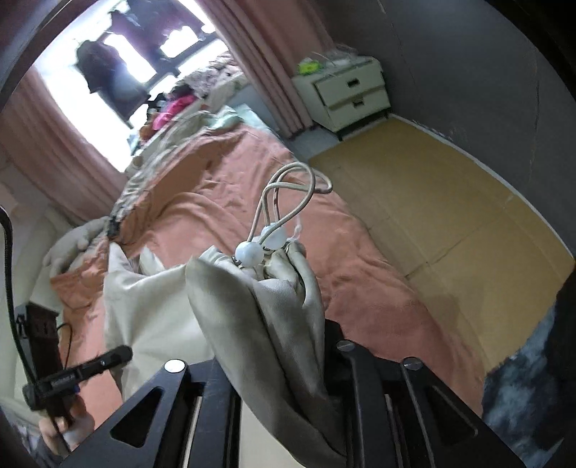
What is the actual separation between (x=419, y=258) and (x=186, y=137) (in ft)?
3.720

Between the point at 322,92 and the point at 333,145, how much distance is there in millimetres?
346

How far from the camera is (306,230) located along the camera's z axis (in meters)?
0.338

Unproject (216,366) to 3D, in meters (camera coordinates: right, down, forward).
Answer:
(-0.026, 0.041, 0.068)

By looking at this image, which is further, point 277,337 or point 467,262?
point 467,262

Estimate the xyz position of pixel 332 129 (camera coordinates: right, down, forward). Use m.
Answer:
(0.250, -0.694, 1.146)

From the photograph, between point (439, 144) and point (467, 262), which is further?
point (439, 144)

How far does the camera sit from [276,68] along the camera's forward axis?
1048 mm

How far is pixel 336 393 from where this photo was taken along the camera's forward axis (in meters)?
0.068

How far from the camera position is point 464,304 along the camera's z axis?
1.580ft

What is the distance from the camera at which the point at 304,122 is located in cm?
137.6

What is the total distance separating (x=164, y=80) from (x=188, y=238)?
2264mm

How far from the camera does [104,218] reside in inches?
48.16

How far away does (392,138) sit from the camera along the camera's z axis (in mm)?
1009

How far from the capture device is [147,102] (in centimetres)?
145.0

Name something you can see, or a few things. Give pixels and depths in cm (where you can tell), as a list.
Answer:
- pink curtain (266, 54)
- white nightstand (346, 94): 95.7 cm
- garment (274, 306): 7.9 cm

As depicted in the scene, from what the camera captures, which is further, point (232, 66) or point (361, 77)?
point (232, 66)

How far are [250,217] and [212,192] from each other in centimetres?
21.4
